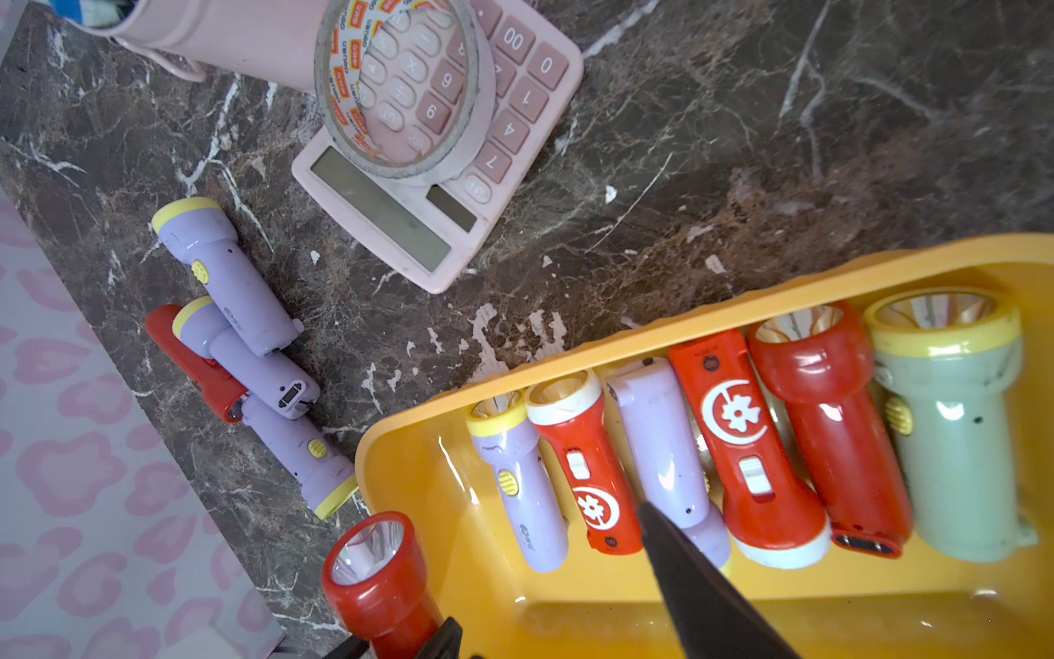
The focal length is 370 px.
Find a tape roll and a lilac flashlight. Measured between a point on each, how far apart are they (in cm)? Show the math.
Tape roll: at (353, 21), depth ~ 17.0 cm
Lilac flashlight: at (642, 385), depth ~ 19.0 cm
Offset across the image ~ 21.2 cm
Depth offset = 19.0 - 17.0 = 2.0 cm
Distance = sqrt(offset across the image**2 + depth offset**2) = sqrt(21.2**2 + 2.0**2) = 21.3 cm
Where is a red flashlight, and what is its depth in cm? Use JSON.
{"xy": [810, 348], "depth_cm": 15.5}
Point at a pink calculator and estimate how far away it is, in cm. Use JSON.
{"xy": [426, 227], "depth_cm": 21.5}
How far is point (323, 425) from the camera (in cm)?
31.9
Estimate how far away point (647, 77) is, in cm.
19.5
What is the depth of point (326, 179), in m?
0.225
